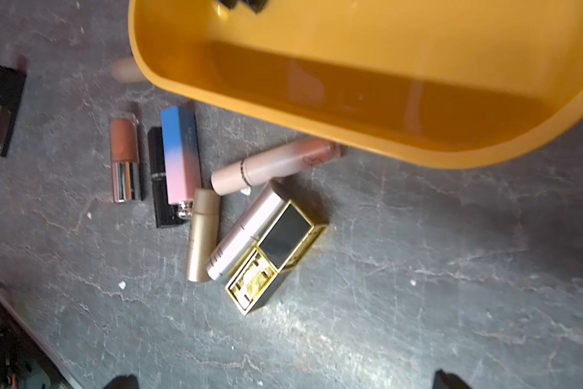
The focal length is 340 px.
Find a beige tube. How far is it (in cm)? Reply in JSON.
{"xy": [203, 238], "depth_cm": 24.6}
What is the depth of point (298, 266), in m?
0.226
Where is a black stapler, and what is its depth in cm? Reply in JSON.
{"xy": [0, 84], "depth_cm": 39.5}
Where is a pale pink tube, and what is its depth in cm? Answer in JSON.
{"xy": [302, 154], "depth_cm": 20.9}
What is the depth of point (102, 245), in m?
0.328
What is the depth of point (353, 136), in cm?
14.1
